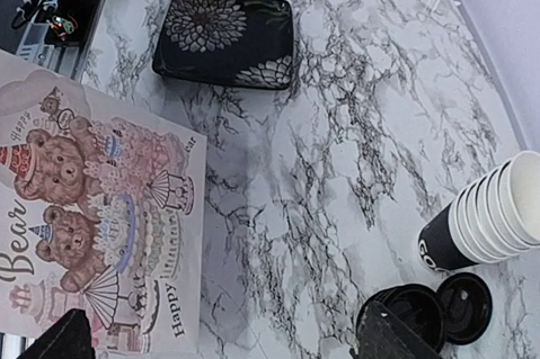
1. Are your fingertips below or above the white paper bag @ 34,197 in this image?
The fingertips appear below the white paper bag @ 34,197 in the image.
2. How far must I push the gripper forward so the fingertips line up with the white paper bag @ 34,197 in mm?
147 millimeters.
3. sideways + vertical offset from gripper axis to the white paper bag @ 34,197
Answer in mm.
Shift 134 millimeters to the left and 62 millimeters down.
